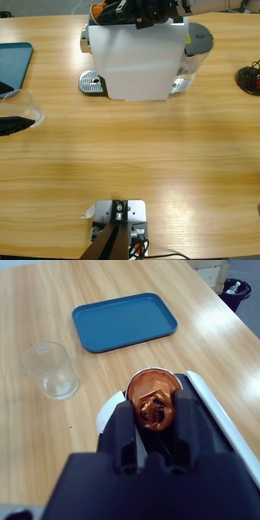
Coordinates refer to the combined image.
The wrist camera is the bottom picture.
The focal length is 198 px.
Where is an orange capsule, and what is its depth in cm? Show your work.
Pixel: (152, 404)
Endpoints: (145, 427), (158, 368)
Size in the image = sqrt((158 - 145)^2 + (427 - 368)^2) = 60 px
Actual size ≈ 3.7 cm
Distance = focal length * actual size / size in the image = 198 * 3.7 / 60 = 12.2 cm
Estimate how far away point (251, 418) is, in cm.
37.6
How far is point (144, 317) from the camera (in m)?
0.508
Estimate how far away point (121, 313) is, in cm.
51.1
